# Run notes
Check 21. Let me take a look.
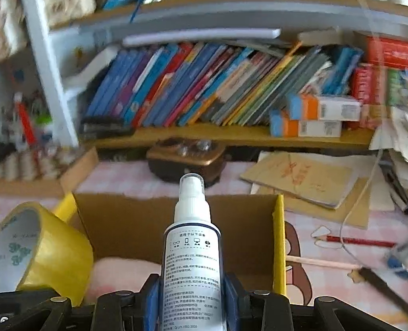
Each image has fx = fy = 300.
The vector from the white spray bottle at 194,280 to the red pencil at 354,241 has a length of 334 millimetres.
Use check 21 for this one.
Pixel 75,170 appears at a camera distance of 569 millimetres.
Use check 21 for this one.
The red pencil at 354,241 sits 365 millimetres from the camera.
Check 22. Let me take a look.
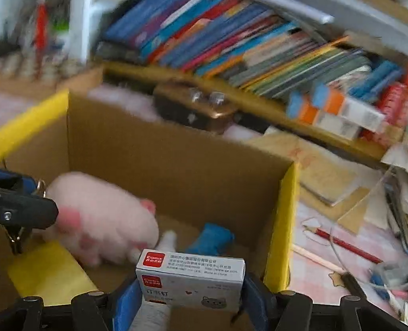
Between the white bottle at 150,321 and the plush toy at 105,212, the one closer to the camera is the white bottle.
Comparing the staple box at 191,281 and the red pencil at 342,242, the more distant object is the red pencil.
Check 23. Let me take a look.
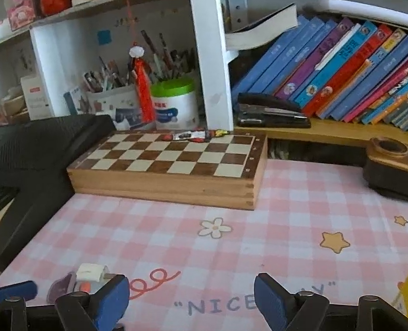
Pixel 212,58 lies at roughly 439 millimetres from the camera.
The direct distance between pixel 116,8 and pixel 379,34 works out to 639 millimetres.
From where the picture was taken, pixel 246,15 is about 639 millimetres away.
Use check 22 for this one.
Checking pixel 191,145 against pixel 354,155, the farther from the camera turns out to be pixel 354,155.
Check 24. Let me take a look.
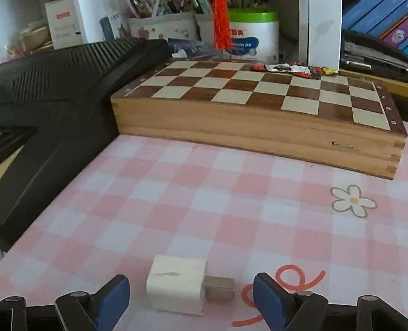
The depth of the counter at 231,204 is 222 millimetres.
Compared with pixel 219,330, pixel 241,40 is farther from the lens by 276 millimetres.
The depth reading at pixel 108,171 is 271 millimetres.
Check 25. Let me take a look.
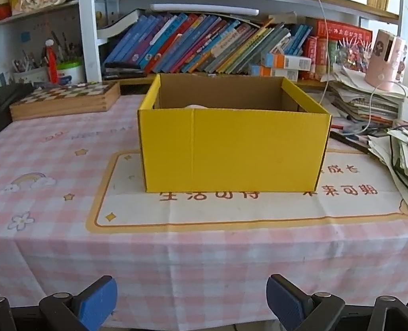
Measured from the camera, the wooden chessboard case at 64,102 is 688 millimetres away.
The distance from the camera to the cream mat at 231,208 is 375 millimetres.
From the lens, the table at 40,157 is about 502 millimetres away.
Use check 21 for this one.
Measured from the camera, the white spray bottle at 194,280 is 115 millimetres away.
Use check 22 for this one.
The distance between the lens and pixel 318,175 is 462 millimetres.
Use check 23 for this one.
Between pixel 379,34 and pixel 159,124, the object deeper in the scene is pixel 159,124.
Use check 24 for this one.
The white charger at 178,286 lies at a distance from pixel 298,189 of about 132 millimetres.
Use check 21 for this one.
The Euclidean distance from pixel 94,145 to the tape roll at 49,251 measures 543 millimetres.
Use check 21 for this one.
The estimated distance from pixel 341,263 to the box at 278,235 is 160 millimetres.
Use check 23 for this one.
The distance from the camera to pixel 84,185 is 439 millimetres.
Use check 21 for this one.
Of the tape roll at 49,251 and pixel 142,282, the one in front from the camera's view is the tape roll at 49,251.
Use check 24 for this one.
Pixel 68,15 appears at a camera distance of 526 millimetres.
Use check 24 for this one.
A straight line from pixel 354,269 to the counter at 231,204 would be 102 millimetres long.
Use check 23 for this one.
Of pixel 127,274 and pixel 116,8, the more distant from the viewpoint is pixel 116,8.
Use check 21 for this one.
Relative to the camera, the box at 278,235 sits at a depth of 240 millimetres.
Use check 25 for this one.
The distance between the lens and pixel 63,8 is 933 millimetres.
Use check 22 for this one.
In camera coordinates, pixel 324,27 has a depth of 526 millimetres.
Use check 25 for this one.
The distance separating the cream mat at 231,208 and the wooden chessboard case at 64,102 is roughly 546 millimetres.
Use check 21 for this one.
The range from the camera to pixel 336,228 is 392 millimetres.
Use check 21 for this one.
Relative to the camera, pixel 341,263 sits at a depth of 335 millimetres.
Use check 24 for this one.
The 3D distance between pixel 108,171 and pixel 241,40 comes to 285 millimetres.
